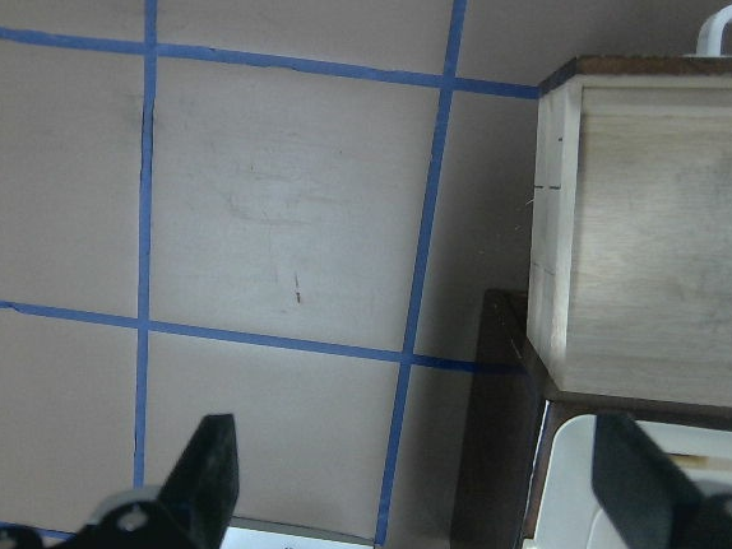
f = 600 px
the depth at the point at (126, 159)? (Unit: centimeters) No need to be exact. Leave out the unit.
Answer: 50
If you measured from the camera, would the point at (281, 483) or the point at (221, 45) be closer?
Answer: point at (221, 45)
What's the length of the vector from the point at (598, 441) to the point at (690, 345)? (Unit: centimeters) No need to be exact. Leave out the unit.
Answer: 28
